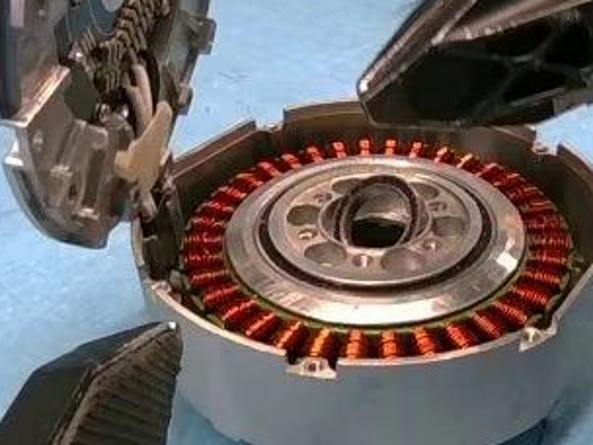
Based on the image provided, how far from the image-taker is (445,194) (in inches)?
6.06

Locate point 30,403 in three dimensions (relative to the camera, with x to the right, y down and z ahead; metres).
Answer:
(-0.026, 0.018, 0.079)

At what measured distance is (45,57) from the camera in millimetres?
102

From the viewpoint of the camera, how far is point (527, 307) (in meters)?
0.129

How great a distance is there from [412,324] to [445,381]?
1.6 centimetres

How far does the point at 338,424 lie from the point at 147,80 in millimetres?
70

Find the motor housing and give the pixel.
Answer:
(379, 346)

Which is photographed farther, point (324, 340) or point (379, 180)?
point (379, 180)

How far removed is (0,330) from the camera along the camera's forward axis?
168 millimetres

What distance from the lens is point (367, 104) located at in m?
0.125

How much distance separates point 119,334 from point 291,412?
0.034 meters

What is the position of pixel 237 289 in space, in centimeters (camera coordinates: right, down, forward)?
(-1.0, 1.2, 13.7)

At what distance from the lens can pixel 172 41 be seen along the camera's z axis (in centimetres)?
15.0

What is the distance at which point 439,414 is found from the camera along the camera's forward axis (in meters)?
0.116

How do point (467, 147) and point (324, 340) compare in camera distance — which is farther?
point (467, 147)

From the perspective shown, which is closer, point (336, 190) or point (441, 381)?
point (441, 381)

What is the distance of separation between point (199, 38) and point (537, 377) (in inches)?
3.75

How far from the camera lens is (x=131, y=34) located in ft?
0.440
